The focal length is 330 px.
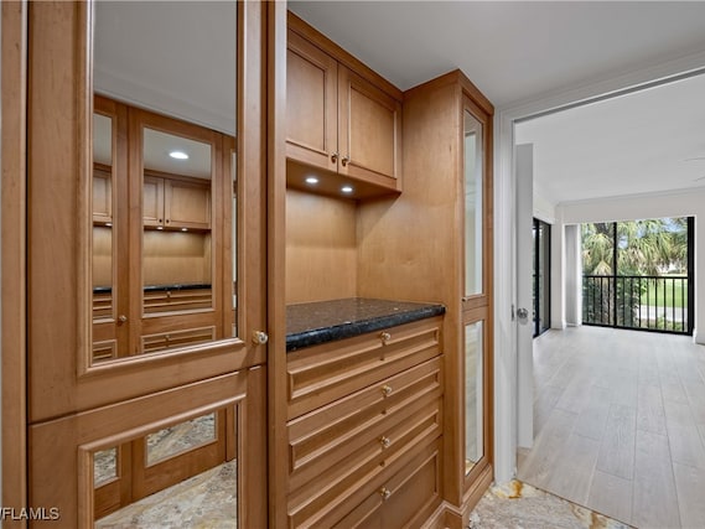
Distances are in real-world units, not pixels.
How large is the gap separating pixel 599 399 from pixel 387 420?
8.76ft

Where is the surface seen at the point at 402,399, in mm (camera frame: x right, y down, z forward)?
(217, 583, 1398)

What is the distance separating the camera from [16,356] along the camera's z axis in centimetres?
56

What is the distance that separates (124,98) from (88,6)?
154 millimetres

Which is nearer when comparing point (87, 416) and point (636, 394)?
point (87, 416)

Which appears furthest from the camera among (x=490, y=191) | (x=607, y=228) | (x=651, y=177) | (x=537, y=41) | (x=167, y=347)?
(x=607, y=228)

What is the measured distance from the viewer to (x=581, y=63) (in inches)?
59.0

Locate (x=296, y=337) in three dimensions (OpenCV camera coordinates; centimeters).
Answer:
(-17, 22, 100)

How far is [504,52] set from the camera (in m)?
1.44

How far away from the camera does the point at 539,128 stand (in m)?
2.65

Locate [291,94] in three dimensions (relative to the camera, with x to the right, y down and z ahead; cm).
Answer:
(-23, -66, 130)

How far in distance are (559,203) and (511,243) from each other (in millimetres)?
5083

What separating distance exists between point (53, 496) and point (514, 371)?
2.06 metres

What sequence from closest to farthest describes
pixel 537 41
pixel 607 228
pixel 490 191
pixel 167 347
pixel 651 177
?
pixel 167 347 < pixel 537 41 < pixel 490 191 < pixel 651 177 < pixel 607 228

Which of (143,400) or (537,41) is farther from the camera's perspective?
(537,41)

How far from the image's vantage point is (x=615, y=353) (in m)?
4.21

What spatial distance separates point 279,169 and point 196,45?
1.13 feet

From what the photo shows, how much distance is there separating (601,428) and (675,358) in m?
2.74

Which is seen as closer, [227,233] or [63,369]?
[63,369]

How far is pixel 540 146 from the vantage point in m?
3.08

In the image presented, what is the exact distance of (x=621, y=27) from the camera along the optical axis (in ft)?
4.13

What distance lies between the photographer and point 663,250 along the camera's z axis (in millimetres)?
5631

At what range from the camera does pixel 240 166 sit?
866mm
